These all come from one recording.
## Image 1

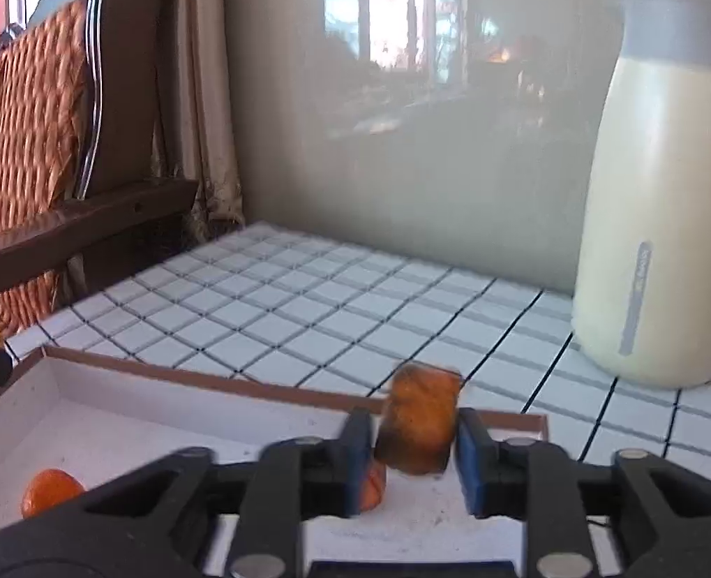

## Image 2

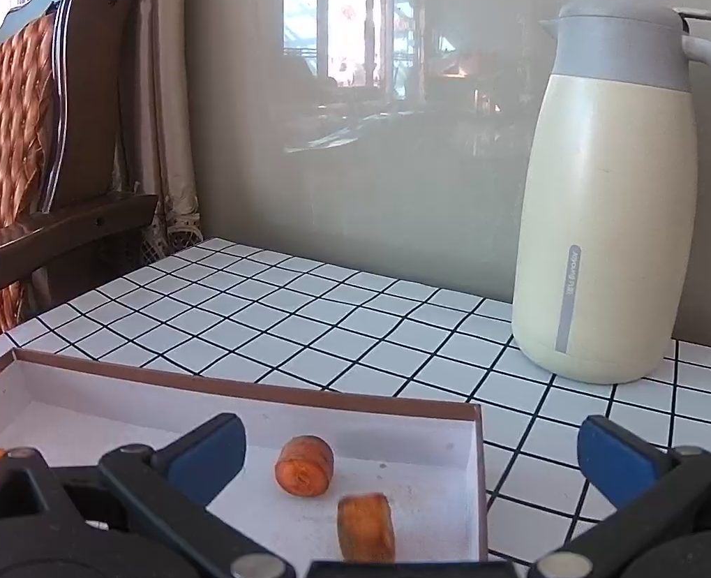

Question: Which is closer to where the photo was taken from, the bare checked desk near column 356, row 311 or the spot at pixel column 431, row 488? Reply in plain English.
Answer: Comparing the bare checked desk near column 356, row 311 with the spot at pixel column 431, row 488, the nearer to the camera is the spot at pixel column 431, row 488.

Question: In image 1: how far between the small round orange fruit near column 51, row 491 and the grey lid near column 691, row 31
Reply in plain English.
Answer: From the small round orange fruit near column 51, row 491 to the grey lid near column 691, row 31 it is 16.7 inches.

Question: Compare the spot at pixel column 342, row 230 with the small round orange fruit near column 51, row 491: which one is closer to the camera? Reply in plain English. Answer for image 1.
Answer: Checking the spot at pixel column 342, row 230 against the small round orange fruit near column 51, row 491, the one with less depth is the small round orange fruit near column 51, row 491.

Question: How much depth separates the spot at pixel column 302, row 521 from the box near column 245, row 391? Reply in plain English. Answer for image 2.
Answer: How much farther the box near column 245, row 391 is than the spot at pixel column 302, row 521 from the camera: 1.6 inches.

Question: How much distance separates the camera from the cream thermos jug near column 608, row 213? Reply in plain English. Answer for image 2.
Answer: Relative to the camera, the cream thermos jug near column 608, row 213 sits at a depth of 11.9 inches.

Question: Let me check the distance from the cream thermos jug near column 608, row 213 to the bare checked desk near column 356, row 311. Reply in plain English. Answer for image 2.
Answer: Straight-line distance, the cream thermos jug near column 608, row 213 to the bare checked desk near column 356, row 311: 9.6 inches.

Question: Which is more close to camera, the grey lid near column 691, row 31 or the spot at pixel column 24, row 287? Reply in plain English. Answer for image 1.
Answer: The grey lid near column 691, row 31 and the spot at pixel column 24, row 287 differ in depth, and the closer of them is the grey lid near column 691, row 31.

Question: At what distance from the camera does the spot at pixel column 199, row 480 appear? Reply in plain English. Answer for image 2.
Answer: The spot at pixel column 199, row 480 appears at a camera distance of 4.0 inches.

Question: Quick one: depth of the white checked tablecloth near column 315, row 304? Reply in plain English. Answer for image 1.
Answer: The distance between the lens and the white checked tablecloth near column 315, row 304 is 18.0 inches.

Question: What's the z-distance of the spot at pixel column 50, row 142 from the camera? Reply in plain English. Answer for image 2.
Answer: Along the camera's viewing axis, the spot at pixel column 50, row 142 is 22.8 inches out.

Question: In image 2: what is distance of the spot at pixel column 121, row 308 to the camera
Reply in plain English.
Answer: The picture puts the spot at pixel column 121, row 308 at a depth of 19.4 inches.

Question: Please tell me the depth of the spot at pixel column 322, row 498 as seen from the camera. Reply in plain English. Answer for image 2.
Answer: The spot at pixel column 322, row 498 has a depth from the camera of 10.3 inches.

